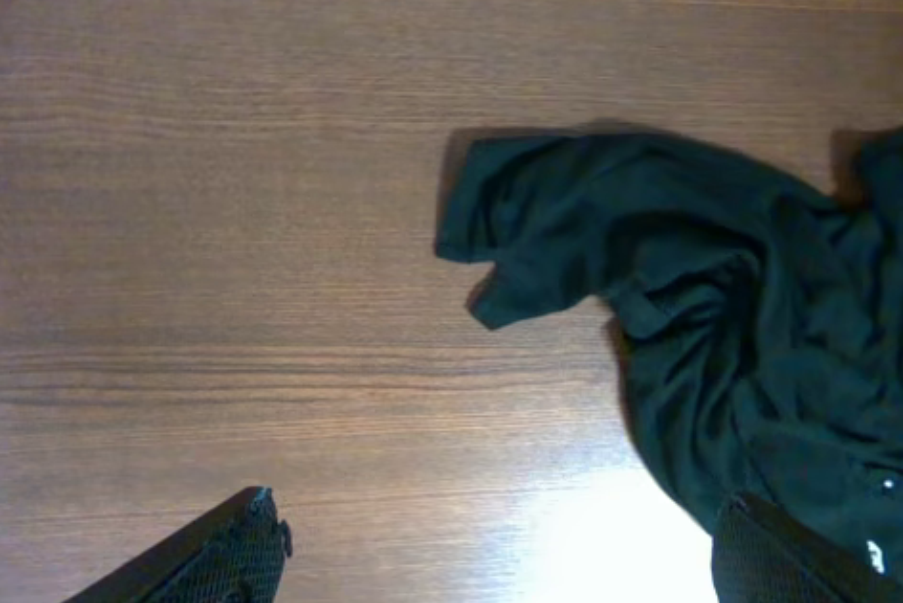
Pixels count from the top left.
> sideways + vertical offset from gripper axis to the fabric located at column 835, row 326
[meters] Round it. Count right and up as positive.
[0.25, -0.14]
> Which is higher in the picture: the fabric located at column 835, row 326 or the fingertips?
the fabric located at column 835, row 326
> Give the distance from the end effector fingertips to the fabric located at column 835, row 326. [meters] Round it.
0.44
